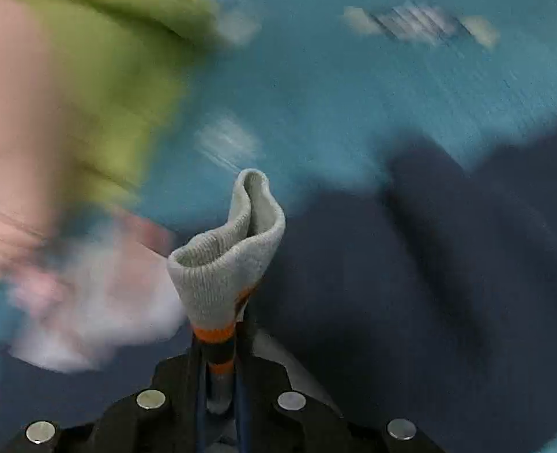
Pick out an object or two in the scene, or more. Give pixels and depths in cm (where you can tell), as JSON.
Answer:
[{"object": "navy cloth", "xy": [474, 283], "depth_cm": 17.7}, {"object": "grey ribbed cuff", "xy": [226, 260]}]

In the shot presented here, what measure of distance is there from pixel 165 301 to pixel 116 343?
5.9 centimetres

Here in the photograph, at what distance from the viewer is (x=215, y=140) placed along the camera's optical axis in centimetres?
36.5

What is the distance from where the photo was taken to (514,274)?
16.9 cm

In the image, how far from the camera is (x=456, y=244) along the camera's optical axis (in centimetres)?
19.1

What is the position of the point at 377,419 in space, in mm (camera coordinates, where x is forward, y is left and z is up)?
(167, -58, -101)

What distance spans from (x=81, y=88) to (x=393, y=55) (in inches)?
12.95

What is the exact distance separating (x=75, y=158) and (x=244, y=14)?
39.9 cm

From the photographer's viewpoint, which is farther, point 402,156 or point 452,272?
point 402,156

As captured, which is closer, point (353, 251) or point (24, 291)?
point (353, 251)

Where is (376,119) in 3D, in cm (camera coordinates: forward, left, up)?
(28.9, -8.6, 9.1)

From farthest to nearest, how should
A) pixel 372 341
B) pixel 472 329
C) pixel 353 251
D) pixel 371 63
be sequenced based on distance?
pixel 371 63 > pixel 353 251 > pixel 372 341 > pixel 472 329

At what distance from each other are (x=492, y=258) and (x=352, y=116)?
7.00 inches

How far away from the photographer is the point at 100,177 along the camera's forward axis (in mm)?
366

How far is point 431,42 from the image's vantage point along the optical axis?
12.46 inches

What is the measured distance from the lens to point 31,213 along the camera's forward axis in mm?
310

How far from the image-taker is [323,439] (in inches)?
2.57

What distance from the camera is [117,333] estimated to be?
0.881 feet
